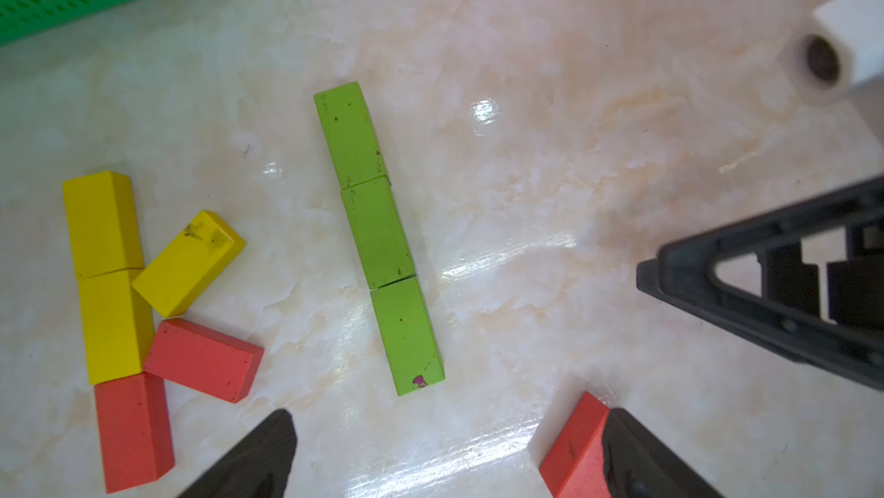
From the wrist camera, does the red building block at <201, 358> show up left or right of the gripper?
Left, judging by the image.
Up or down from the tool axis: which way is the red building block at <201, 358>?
In the end effector's frame, the vertical direction toward the red building block at <201, 358> is down.
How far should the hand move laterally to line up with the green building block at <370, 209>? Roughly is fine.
It's 5 centimeters to the left.
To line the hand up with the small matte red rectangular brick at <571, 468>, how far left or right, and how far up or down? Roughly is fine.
The move is 7 centimeters to the right and 12 centimeters down.
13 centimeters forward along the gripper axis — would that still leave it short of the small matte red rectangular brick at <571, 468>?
no
